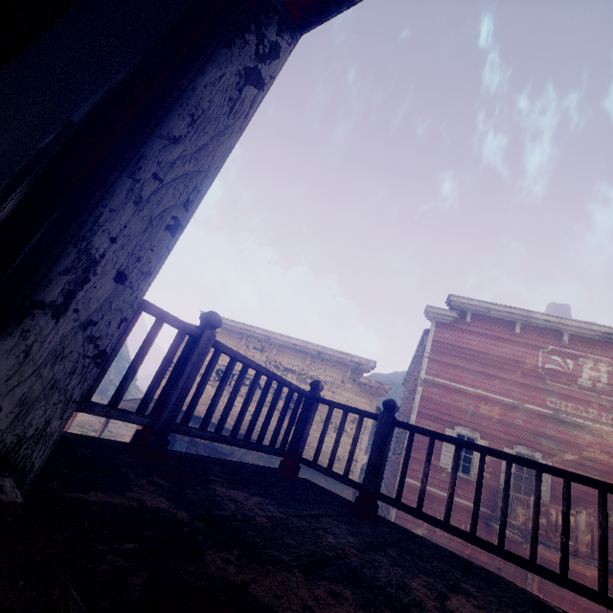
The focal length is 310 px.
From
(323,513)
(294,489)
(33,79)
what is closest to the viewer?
(323,513)

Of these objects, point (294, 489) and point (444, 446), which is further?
point (444, 446)

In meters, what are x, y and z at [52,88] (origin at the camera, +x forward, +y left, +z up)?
(4.75, 3.94, 3.37)

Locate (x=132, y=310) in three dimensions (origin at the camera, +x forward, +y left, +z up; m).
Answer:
(1.02, 0.58, -0.01)

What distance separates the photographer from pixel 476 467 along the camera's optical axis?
11125mm

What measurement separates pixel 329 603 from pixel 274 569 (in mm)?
230

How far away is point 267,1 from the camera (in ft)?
4.58

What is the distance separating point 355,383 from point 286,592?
12.5 m

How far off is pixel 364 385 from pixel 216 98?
12690 millimetres

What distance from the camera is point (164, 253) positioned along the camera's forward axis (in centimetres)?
109

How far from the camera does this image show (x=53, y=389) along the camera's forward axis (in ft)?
2.83

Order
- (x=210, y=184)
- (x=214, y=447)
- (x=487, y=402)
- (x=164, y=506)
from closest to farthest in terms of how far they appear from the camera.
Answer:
(x=210, y=184), (x=164, y=506), (x=214, y=447), (x=487, y=402)

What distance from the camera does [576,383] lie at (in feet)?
38.5

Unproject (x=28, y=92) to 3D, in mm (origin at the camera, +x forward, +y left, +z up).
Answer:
(4531, 4114, 3165)

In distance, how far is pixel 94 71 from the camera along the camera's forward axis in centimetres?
449

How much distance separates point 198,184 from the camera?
3.88 feet

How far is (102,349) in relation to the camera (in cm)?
96

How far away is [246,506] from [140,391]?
68542 mm

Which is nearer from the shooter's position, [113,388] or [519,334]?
[519,334]

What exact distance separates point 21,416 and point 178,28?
143 cm

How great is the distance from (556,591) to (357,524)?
1240 cm

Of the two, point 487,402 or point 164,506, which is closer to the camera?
point 164,506

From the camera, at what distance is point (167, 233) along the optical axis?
1096mm
